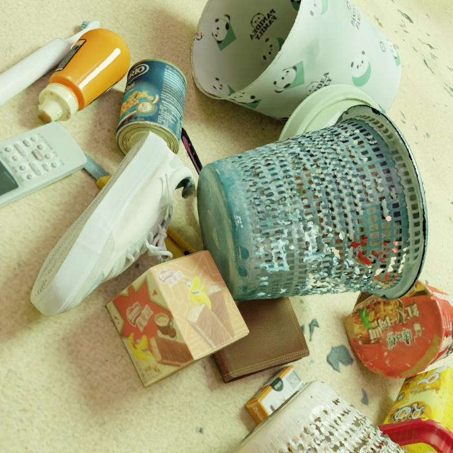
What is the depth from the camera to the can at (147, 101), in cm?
69.8
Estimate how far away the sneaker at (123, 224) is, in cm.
58.2
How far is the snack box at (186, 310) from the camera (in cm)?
57.0
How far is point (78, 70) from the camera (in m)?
0.631
